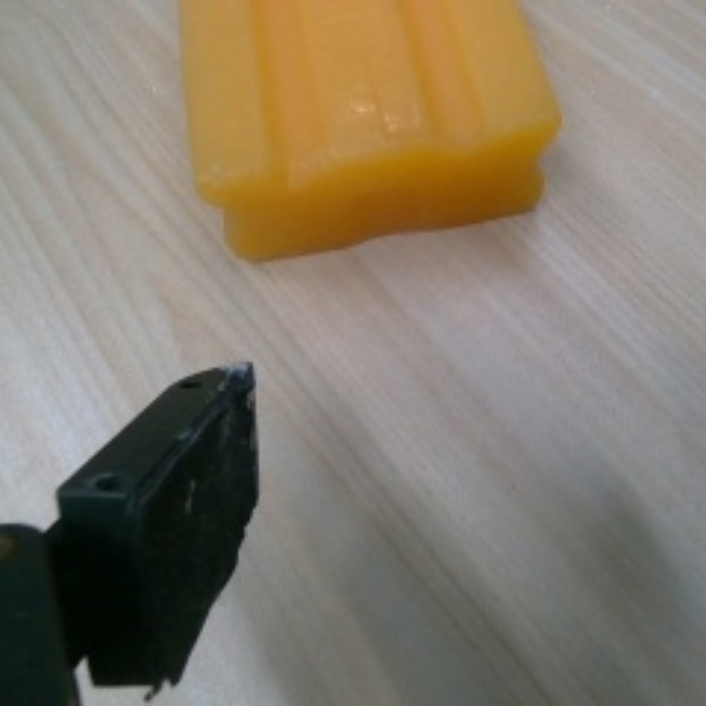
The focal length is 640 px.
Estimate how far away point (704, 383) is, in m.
0.13
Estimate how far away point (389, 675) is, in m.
0.11
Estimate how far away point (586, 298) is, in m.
0.14
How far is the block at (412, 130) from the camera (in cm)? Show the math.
Real size: about 7.1 cm
Edges: (189, 130), (557, 130)
Size in pixels = 557 - 189 = 368 px
Depth = focal length * real size / size in pixels = 640 * 7.1 / 368 = 12.3 cm
